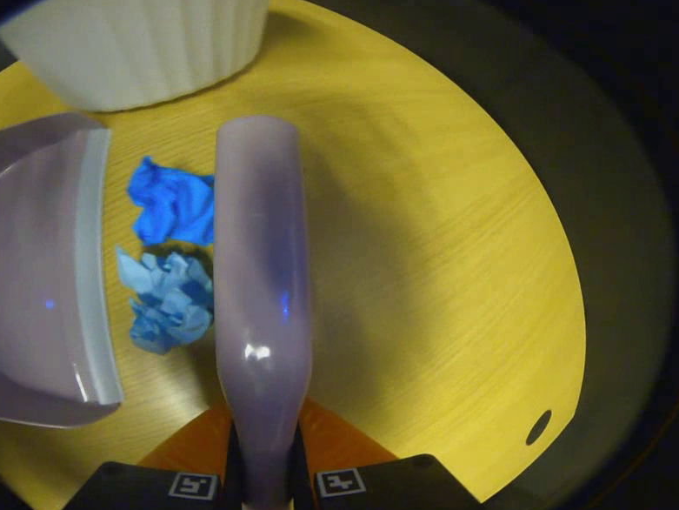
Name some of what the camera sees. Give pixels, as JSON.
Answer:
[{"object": "small broom", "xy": [258, 269]}]

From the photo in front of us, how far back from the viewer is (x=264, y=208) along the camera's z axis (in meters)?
0.090

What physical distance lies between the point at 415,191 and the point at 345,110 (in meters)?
0.085

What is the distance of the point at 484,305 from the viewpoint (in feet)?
0.634

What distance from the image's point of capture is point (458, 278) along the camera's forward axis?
18.8 cm

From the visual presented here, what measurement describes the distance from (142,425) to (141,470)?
103 mm

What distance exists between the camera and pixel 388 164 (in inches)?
7.36

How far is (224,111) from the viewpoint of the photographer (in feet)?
0.524

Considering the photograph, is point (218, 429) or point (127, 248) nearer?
point (218, 429)

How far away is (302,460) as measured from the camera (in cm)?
6.9

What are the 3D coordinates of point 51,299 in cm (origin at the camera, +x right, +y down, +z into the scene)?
(-17.8, 2.7, 10.2)

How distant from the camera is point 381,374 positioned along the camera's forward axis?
15.9 centimetres

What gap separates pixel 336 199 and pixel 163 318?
0.126 metres

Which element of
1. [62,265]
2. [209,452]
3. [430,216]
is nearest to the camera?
[209,452]

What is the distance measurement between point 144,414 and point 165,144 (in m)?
0.200

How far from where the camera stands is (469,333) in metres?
0.185

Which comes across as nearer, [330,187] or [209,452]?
[209,452]

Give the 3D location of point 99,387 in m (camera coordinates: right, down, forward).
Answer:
(-0.143, 0.093, 0.104)
